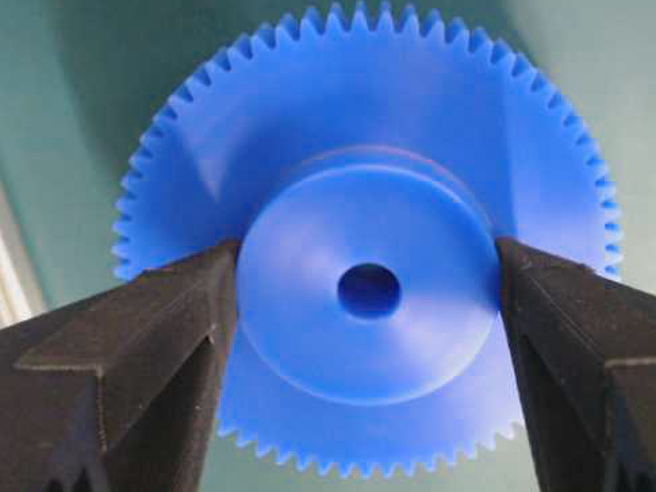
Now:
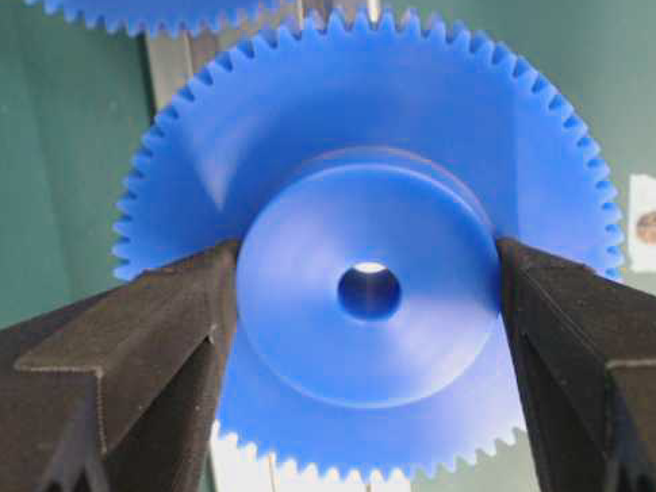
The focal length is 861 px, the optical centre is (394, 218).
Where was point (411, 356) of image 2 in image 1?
moved
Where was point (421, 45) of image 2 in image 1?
moved
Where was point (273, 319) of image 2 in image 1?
moved
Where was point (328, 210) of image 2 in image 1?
moved
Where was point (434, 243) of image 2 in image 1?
moved
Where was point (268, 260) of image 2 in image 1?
moved
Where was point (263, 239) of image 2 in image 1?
moved
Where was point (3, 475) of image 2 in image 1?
on the gripper
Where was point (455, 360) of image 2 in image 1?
moved
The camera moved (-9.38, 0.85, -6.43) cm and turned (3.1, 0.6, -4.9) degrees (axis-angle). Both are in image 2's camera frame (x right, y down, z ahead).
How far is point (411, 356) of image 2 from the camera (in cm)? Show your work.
Match in image 1: it moved, so can't triangulate
Depth by eye ≈ 15.0 cm
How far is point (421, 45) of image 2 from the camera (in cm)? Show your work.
Match in image 1: it moved, so can't triangulate
Depth by eye ≈ 14.7 cm
